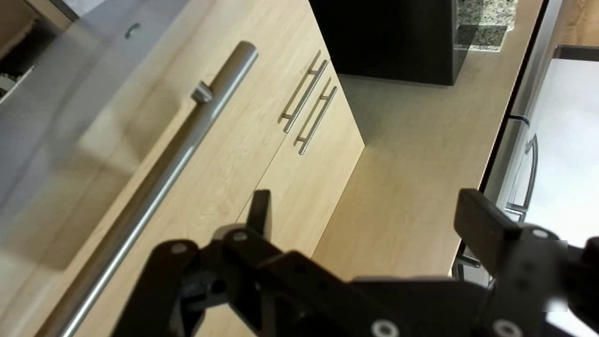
> Please report how much more distance separates the camera from the spot at column 449, row 54 than from the spot at column 80, row 72. (in centimetres) A rough figure will do. Say it as you would aloud.
fifty-nine centimetres
> How far off is the spot at column 546, row 40 from whoever took this picture in centimetres? A rough figure will do. Say it as you would aloud.
one hundred nine centimetres
> Tell me whether the spot at column 314, row 98 is closer to the camera than the spot at column 223, row 203. (yes/no)
no
> Does the spot at column 501, row 80 lie farther from the camera than the spot at column 96, row 76? (yes/no)
yes
> how far is it the spot at column 546, row 40 to the spot at column 223, row 203
(in centimetres) A rough figure will do. Say it as you would aloud.
one hundred thirteen centimetres
> Find the distance between the spot at column 449, row 54 and the spot at column 80, row 72. (in centimetres) A rough figure will do. Say it as you would aloud.
ninety-two centimetres
> What's the distance between the spot at column 314, row 98 and the spot at column 501, row 80 in centimetres? A rough figure will do. Say it as you would aloud.
sixty-six centimetres
